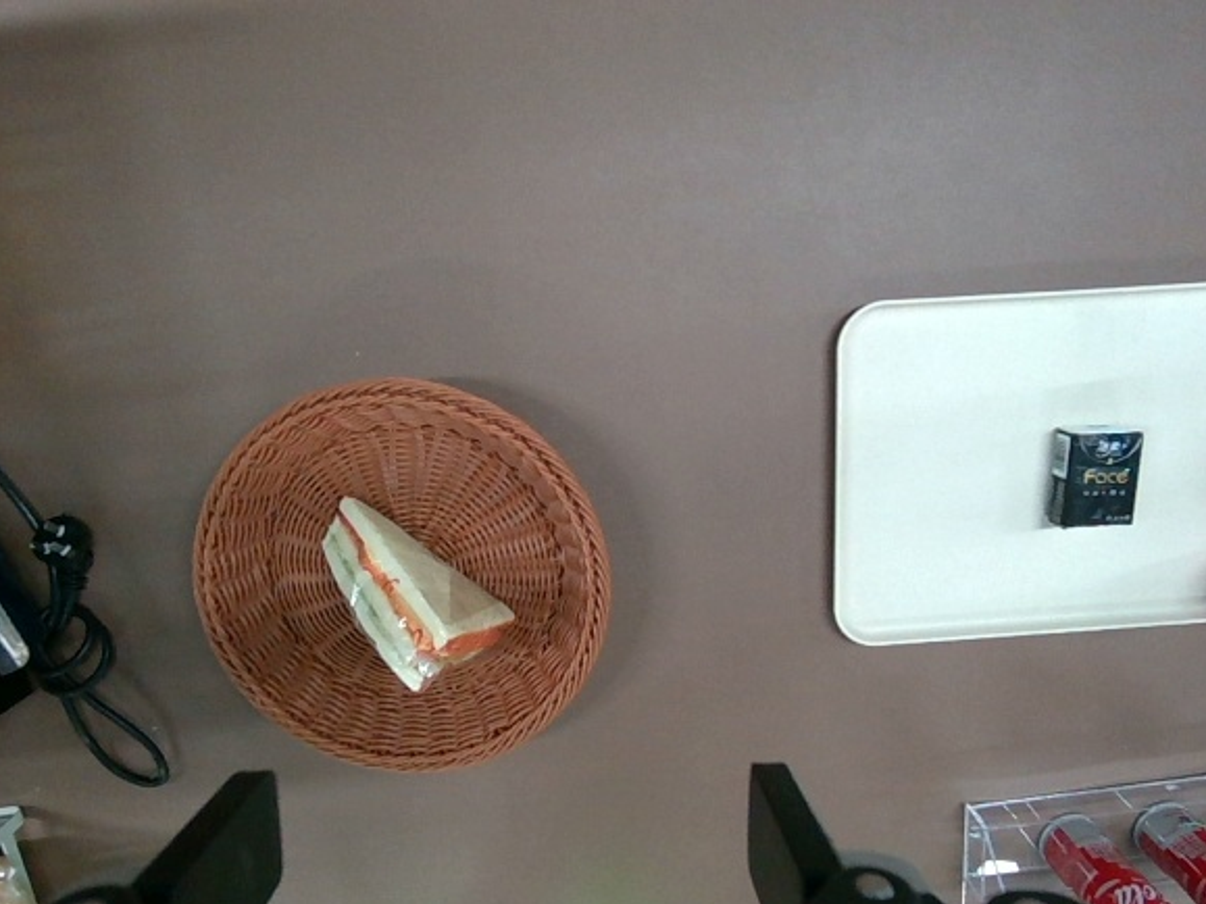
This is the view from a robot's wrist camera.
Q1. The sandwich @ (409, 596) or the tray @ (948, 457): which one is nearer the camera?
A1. the sandwich

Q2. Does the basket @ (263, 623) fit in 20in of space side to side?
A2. yes

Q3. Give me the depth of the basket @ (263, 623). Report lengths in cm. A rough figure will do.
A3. 60cm

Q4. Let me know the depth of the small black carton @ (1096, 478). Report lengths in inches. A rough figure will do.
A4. 23in

